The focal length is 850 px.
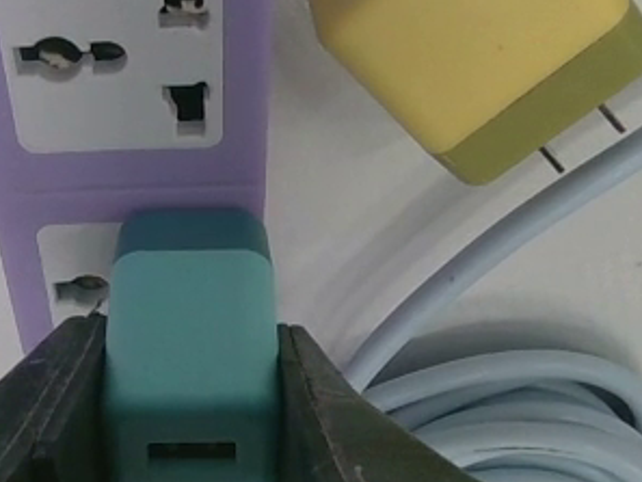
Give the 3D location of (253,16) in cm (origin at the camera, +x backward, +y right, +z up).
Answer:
(-12.8, -1.0, 3.4)

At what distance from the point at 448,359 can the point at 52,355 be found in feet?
0.45

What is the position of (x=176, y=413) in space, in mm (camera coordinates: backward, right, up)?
(-120, -21, -25)

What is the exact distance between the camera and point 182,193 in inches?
5.82

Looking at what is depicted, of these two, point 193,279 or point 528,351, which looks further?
point 528,351

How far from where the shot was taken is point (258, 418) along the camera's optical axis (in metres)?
0.12

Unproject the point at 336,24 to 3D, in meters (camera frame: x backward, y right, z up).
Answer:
(-0.140, 0.002, 0.035)

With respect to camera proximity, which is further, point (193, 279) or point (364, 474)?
point (193, 279)

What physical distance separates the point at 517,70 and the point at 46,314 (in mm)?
97

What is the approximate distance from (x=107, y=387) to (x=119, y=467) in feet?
0.04

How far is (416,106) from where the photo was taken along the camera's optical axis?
147 millimetres

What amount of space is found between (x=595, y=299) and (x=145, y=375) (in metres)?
0.14

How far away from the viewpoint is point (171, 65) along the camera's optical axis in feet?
0.43

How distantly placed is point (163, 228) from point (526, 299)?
0.370 feet

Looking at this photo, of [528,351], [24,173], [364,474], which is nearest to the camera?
[364,474]

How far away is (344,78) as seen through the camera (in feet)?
0.56

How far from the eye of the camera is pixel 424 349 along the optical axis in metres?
0.23

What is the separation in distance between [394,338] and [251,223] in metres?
0.06

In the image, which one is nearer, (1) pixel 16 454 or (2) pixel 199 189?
(1) pixel 16 454

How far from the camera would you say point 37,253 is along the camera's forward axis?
15.2cm

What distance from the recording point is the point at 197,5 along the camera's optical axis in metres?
0.13

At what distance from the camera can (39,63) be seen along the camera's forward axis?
128mm

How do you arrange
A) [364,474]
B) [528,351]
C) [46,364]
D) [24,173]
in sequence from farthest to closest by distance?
1. [528,351]
2. [24,173]
3. [46,364]
4. [364,474]
